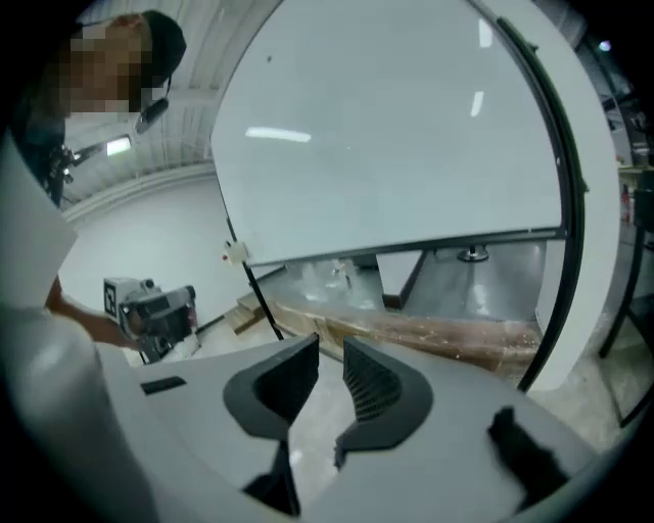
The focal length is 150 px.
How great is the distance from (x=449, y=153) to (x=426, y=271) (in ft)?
4.427

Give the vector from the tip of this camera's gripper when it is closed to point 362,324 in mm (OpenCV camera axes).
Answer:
(209, 341, 806)

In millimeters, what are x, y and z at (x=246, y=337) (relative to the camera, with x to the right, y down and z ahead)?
(-983, 899, 1578)

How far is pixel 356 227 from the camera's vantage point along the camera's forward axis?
0.276m

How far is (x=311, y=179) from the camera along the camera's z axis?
0.986ft

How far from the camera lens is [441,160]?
148 mm

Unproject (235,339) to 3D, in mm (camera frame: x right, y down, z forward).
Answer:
(-1141, 944, 1568)

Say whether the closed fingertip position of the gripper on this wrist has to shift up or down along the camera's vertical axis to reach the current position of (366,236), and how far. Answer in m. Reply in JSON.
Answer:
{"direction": "up", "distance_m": 0.098}

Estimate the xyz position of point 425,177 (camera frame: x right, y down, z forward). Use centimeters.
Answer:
(12.7, -11.2, 17.0)

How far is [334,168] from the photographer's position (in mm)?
255

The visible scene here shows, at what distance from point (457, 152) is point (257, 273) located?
313.2 cm

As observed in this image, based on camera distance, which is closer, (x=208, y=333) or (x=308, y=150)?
(x=308, y=150)

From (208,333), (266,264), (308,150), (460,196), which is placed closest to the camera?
(460,196)

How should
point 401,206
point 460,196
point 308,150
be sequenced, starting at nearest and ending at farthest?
point 460,196 < point 401,206 < point 308,150

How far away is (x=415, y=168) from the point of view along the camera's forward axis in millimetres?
173

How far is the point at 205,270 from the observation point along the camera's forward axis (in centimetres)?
214.6

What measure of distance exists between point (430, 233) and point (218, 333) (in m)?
2.590

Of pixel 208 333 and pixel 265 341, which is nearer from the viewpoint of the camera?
pixel 265 341

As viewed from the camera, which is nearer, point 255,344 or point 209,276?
point 255,344

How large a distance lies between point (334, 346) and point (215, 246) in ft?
8.169

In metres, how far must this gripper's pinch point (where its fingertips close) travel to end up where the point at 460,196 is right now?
0.223

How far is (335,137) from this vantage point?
0.226 metres

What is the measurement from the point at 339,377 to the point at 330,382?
2.71 inches

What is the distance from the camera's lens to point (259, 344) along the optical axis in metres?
1.400

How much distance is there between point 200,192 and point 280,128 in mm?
2875

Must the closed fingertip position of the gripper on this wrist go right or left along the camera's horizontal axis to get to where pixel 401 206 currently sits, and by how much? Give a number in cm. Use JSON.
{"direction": "right", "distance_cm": 11.2}

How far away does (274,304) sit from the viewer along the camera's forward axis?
5.272 feet
